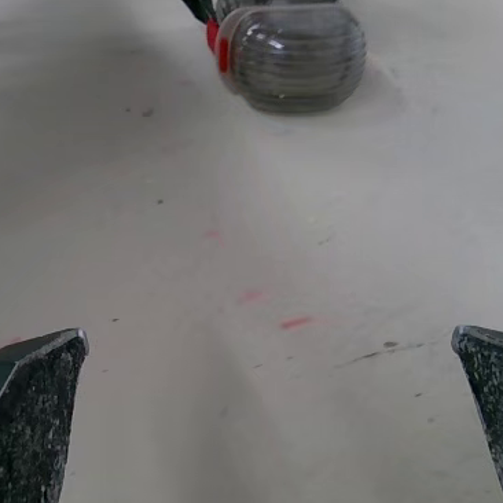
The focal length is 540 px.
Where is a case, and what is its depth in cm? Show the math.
Location: (296, 39)
Edge pixels: (212, 50), (366, 50)
Apparent size = 366 - 212 = 154 px
True size ~ 7.8 cm
Depth = focal length * true size / apparent size = 540 * 7.8 / 154 = 27.4 cm
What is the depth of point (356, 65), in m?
0.27
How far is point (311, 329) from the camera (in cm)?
17.7
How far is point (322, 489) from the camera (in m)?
0.14
